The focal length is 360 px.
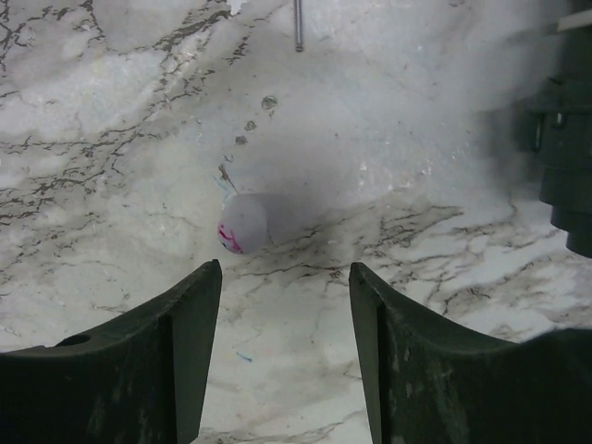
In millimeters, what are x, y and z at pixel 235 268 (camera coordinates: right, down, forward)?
(-31, 21, 177)

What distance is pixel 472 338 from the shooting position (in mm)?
74

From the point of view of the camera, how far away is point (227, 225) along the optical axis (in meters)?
0.149

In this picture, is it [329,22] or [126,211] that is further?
[126,211]

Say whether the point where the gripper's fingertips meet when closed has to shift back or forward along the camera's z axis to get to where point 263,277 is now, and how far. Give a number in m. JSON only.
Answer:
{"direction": "forward", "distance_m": 0.031}

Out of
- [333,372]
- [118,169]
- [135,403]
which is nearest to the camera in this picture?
[135,403]

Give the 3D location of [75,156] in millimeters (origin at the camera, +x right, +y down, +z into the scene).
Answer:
(-95, -29, 152)

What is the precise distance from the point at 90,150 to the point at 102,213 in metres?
0.028

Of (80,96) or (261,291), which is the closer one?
(80,96)

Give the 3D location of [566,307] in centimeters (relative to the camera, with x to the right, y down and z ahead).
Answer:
(14.7, 4.6, 19.7)

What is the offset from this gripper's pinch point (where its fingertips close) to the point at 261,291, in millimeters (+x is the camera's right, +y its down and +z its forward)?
(-13, 14, 34)

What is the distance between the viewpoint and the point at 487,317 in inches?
7.75

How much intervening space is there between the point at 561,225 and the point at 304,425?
178 millimetres

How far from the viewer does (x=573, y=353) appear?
33 millimetres

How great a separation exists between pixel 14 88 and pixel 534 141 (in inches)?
7.94

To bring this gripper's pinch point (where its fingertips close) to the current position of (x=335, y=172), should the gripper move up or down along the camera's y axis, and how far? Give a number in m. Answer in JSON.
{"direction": "up", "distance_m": 0.043}

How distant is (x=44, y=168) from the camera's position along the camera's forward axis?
0.503 feet

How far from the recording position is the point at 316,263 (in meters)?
0.178

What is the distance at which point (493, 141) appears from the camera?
15.9cm

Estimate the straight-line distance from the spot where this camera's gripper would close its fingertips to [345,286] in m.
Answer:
0.047

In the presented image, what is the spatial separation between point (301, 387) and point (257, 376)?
2.7cm

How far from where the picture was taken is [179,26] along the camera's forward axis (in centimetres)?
13.5

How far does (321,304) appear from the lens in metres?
0.188

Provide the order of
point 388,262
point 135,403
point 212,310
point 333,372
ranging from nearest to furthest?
point 135,403 < point 212,310 < point 388,262 < point 333,372

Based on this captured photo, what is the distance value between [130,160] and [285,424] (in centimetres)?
17.6
